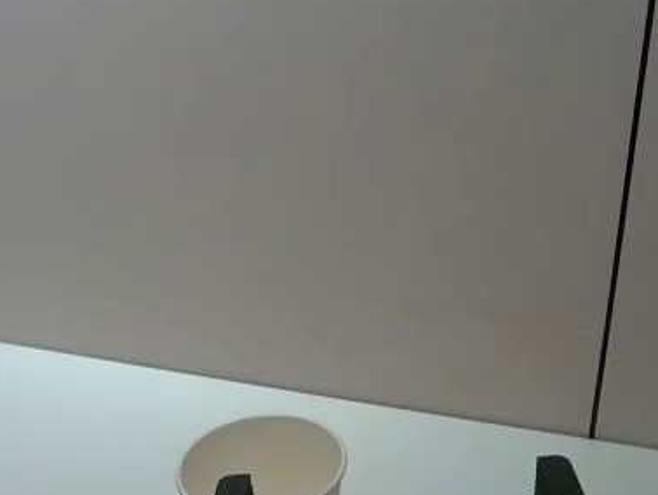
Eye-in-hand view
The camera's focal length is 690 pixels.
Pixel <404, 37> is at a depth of 56.0cm.
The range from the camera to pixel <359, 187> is 61.7cm.
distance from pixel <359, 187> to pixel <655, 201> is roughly 25.1cm
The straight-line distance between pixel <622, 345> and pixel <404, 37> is 32.7cm.
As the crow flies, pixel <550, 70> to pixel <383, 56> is 13.6cm.
